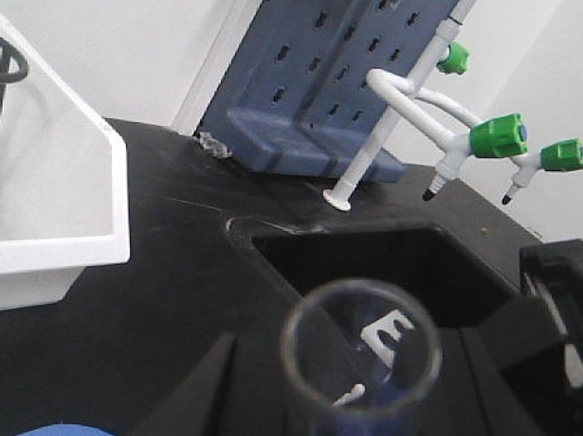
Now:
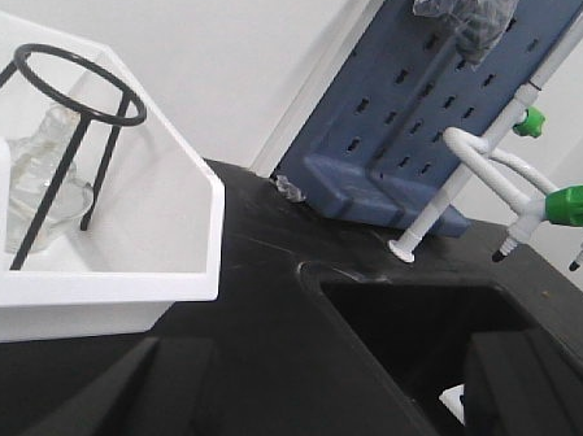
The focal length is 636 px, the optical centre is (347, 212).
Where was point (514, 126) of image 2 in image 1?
[438, 64]
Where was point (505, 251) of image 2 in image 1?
[435, 189]
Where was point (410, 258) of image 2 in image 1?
[347, 206]
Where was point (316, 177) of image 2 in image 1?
[241, 131]
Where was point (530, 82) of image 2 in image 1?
[450, 17]
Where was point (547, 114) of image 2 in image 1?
[469, 50]
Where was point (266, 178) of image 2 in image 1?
[189, 136]
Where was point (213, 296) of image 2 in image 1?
[124, 258]
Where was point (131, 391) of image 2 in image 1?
on the gripper
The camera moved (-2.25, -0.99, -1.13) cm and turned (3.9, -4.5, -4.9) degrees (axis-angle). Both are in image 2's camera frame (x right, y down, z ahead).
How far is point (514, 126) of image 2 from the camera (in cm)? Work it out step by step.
Same point in image 1: (438, 64)
Lens distortion: small
Corrected for the turn = (438, 64) rotated by (-3.9, 4.5, 4.9) degrees = (499, 118)
Disparity in x = 499 - 514 = -15 px
Pixels from centre = 499 - 347 = 152 px
Depth = (focal length * move right - pixels from centre * move ahead) / disparity = (636 * (-2.25) - 152 * (-1.13)) / (-15) = (-1431 - (-171.76)) / (-15) = -1259.24 / (-15) = 83.9 cm
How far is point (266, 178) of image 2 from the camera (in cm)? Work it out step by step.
Same point in image 1: (189, 136)
Lens distortion: small
Corrected for the turn = (189, 136) rotated by (-3.9, 4.5, 4.9) degrees = (247, 170)
Disparity in x = 247 - 266 = -19 px
Pixels from centre = 247 - 347 = -100 px
Depth = (focal length * move right - pixels from centre * move ahead) / disparity = (636 * (-2.25) - (-100) * (-1.13)) / (-19) = (-1431 - 113) / (-19) = -1544 / (-19) = 81.3 cm
